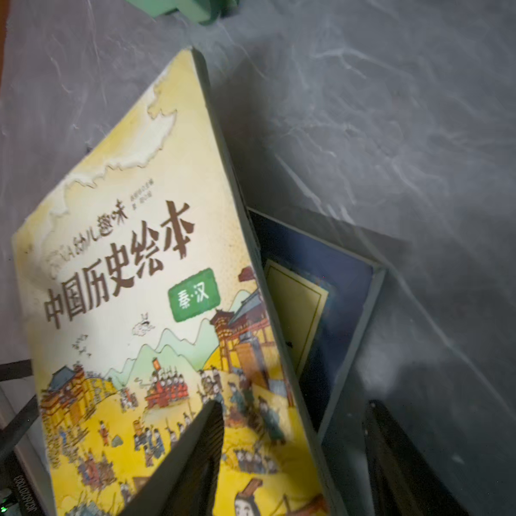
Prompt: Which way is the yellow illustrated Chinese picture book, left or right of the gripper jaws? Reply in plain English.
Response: Should be left.

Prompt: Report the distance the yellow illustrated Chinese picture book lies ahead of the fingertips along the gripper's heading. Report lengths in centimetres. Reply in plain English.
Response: Close to 4.0 centimeters.

